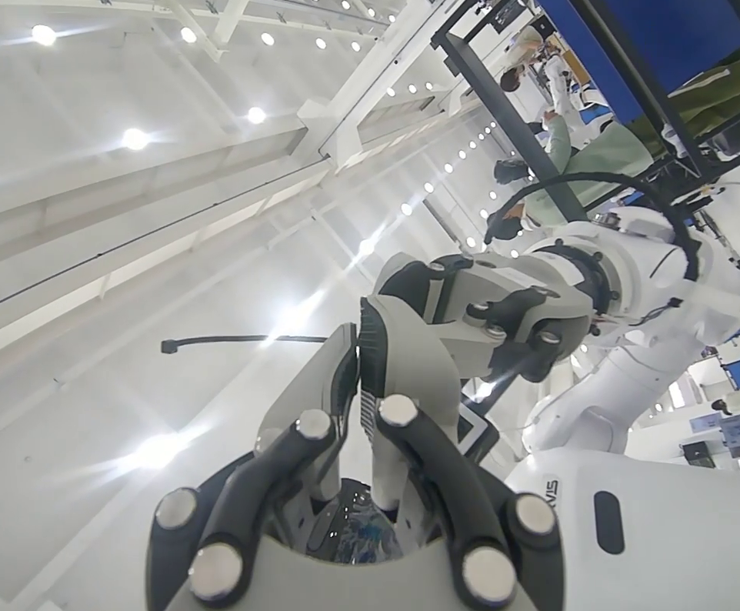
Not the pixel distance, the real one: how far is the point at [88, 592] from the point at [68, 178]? 398.8 cm
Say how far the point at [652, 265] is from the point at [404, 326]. 26.4 cm
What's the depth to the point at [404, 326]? 11.1 cm
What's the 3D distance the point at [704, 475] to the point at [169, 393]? 451.8 cm
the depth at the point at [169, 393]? 396.4 cm
